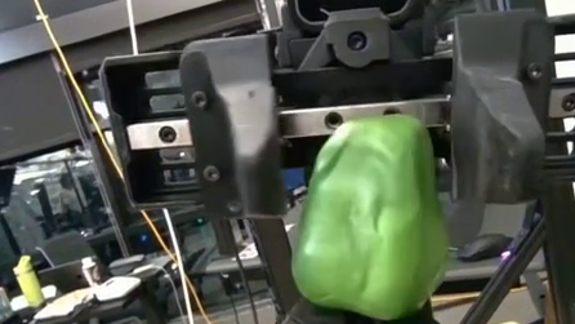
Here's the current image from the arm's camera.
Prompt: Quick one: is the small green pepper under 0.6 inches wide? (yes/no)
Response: No

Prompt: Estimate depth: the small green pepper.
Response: Maybe 3.2 inches.

